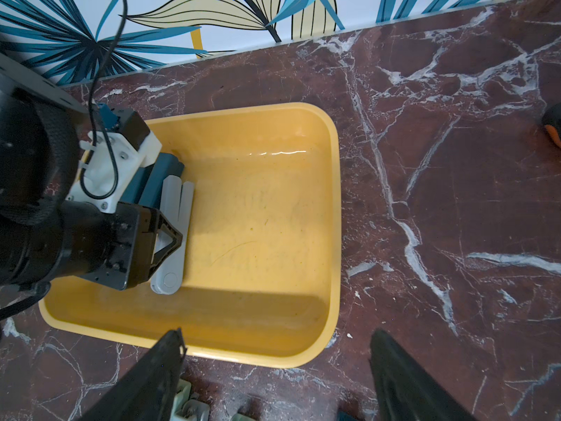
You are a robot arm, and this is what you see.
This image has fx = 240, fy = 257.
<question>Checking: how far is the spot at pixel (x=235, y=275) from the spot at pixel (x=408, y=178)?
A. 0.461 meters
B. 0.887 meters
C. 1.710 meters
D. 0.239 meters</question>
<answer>D.</answer>
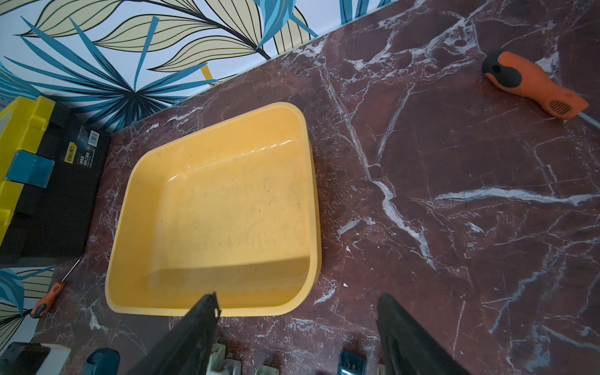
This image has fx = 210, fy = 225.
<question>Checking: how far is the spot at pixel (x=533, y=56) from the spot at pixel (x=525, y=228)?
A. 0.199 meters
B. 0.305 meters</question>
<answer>A.</answer>
